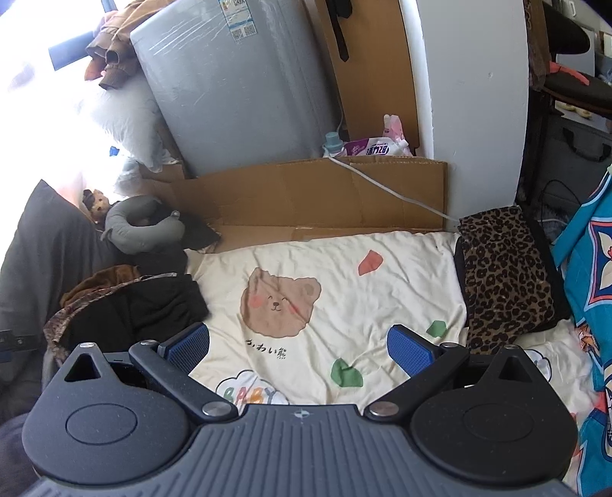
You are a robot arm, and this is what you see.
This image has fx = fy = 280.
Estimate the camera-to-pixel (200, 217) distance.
100.6 centimetres

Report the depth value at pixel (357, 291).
64.8 centimetres

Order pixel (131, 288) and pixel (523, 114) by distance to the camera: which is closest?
pixel (523, 114)

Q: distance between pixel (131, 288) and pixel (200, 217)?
38.6 centimetres

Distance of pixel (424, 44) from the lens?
39.6 centimetres

